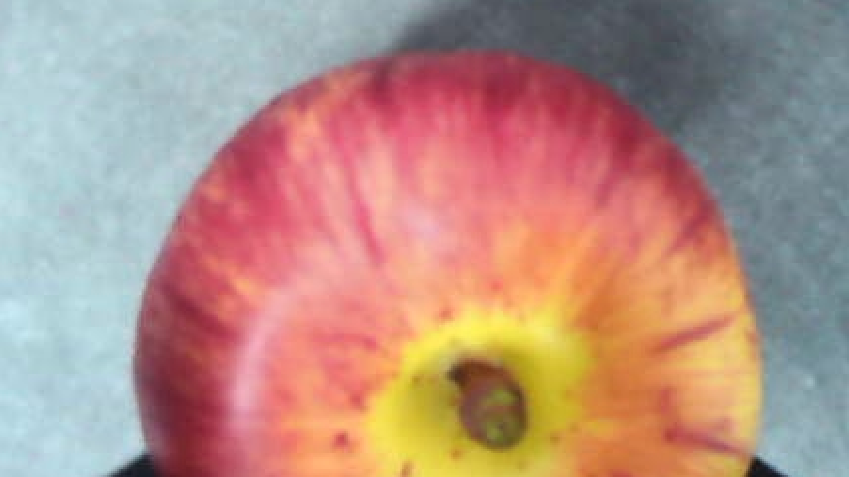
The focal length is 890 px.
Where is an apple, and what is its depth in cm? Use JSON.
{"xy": [450, 351], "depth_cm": 8.2}
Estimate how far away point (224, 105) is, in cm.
13.5
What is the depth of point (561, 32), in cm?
13.1
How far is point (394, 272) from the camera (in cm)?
8.0
